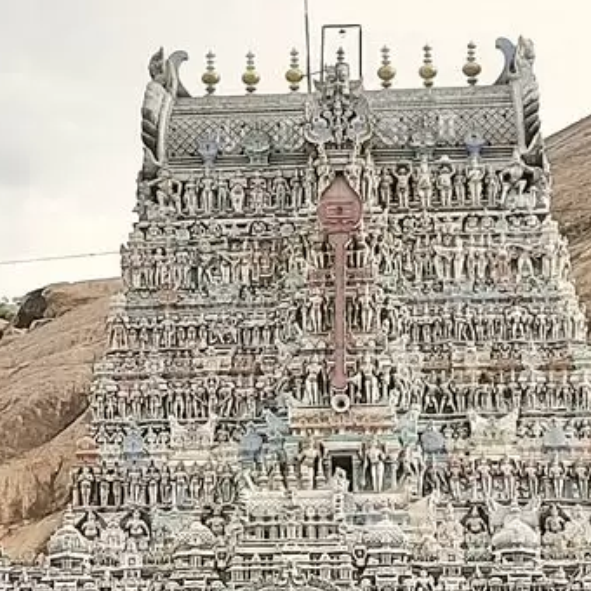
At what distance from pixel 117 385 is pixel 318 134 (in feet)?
35.3

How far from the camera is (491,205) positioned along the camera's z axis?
74.3 m

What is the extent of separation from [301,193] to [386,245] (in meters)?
4.48

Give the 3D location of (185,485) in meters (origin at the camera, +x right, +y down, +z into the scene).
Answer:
(-3.30, 5.70, 67.22)

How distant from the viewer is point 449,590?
53.9m

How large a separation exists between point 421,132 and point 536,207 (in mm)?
5321

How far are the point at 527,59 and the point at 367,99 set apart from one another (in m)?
6.23

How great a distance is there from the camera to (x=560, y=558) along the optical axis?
55.5 metres

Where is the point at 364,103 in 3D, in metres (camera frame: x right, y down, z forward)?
(2.32, -6.51, 76.46)

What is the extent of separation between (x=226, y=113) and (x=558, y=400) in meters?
17.8

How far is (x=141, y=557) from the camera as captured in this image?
56.7m

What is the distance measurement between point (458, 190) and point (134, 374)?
12.9 meters

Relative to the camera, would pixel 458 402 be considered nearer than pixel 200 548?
No

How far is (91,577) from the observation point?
54614 mm

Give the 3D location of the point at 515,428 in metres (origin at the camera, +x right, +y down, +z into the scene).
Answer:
(6.52, 3.95, 67.37)

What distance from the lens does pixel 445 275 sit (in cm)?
7247

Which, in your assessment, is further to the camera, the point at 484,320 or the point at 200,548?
the point at 484,320

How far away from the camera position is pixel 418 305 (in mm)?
71281

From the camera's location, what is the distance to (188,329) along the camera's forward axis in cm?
7149

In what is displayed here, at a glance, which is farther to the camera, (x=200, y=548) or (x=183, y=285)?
(x=183, y=285)

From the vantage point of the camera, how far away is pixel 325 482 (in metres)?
60.8
